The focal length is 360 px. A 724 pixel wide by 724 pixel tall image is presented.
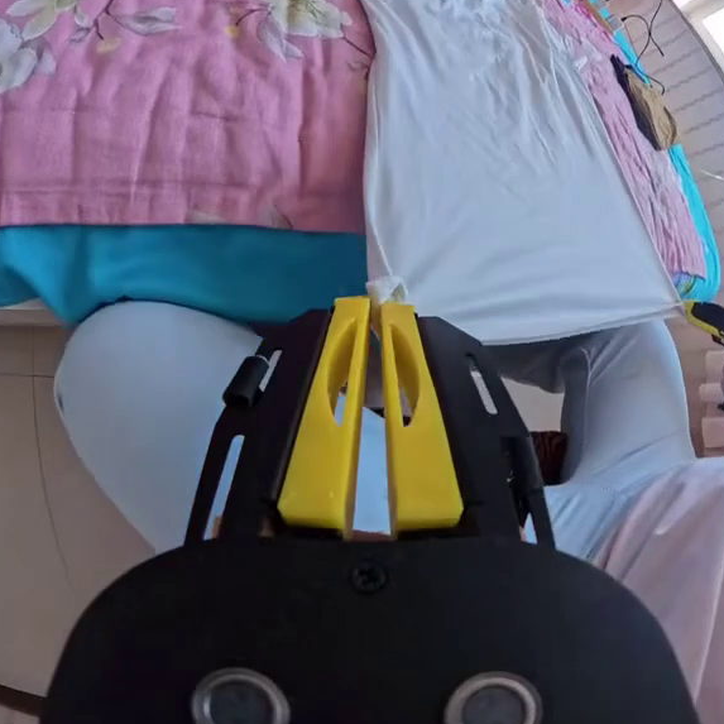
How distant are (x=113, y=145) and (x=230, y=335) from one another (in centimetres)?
15.3

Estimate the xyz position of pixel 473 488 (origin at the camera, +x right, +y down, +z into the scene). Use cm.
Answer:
(2.2, 2.6, 6.9)

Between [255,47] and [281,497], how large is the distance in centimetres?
30.4

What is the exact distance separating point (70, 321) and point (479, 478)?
0.278 m

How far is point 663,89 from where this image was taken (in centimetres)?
100.9

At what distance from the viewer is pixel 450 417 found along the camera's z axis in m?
0.082

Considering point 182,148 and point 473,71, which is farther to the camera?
point 473,71

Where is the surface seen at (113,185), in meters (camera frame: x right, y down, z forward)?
(-0.160, -0.103, 0.174)

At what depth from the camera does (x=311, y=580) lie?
2.06 inches

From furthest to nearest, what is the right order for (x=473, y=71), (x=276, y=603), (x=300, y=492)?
(x=473, y=71) → (x=300, y=492) → (x=276, y=603)

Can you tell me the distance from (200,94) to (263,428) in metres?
0.239

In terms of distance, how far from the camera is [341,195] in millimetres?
244

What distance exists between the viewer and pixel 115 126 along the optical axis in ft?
0.536

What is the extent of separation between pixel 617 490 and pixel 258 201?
0.411 m

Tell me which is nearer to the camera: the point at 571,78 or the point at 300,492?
the point at 300,492

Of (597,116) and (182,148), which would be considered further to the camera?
(597,116)

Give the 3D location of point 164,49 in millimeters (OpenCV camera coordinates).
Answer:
(-150, -215, 168)

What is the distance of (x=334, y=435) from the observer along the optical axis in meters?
0.079

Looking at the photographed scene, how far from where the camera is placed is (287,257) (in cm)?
24.7

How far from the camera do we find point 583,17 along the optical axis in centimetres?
60.5

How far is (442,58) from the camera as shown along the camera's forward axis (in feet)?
0.934

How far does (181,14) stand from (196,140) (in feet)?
0.422

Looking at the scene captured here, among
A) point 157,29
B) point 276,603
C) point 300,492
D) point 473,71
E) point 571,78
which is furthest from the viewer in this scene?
point 571,78
